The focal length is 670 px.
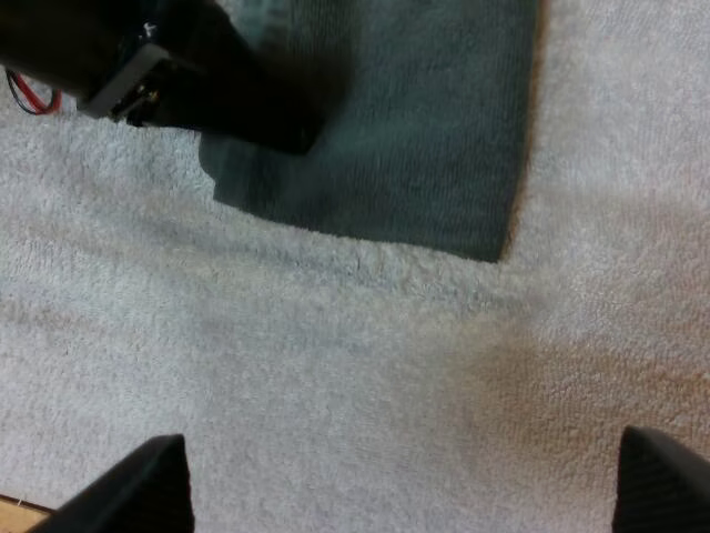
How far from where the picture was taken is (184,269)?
35.9cm

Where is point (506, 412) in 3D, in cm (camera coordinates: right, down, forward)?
(6.7, 6.3, 31.7)

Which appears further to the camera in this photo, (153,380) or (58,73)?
(153,380)

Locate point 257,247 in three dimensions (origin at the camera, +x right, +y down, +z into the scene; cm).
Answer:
(-5.4, -1.6, 35.0)

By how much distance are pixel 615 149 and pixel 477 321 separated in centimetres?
10.1

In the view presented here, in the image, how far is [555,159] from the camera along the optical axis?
1.041 ft

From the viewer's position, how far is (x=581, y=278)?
31.2cm

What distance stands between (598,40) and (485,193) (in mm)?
86

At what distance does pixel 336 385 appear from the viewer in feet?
1.103

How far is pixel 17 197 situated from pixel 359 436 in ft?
0.773

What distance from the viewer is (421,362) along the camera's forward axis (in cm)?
32.7

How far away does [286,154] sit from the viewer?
0.344 metres

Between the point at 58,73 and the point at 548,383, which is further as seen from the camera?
the point at 548,383

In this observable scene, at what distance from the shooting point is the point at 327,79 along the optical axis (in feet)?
1.120

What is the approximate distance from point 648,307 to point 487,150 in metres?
0.102

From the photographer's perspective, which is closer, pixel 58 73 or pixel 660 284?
pixel 58 73

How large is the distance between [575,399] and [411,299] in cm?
8.8

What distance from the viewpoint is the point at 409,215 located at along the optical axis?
0.330m

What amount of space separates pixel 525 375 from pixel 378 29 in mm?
182

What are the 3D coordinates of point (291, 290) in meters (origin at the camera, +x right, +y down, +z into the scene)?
(-0.037, 0.007, 0.344)

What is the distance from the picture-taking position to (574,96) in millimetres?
317
